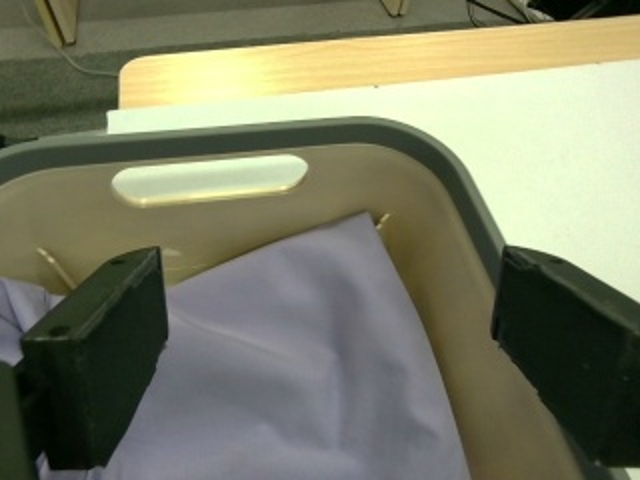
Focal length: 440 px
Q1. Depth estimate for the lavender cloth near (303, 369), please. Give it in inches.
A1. Approximately 7.2 in

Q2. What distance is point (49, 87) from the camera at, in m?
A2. Approximately 1.296 m

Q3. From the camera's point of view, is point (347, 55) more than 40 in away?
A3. No

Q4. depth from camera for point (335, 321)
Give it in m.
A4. Approximately 0.190 m

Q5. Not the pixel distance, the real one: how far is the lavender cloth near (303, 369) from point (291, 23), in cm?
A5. Approximately 168.6 cm

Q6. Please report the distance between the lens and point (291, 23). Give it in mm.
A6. Approximately 1622 mm

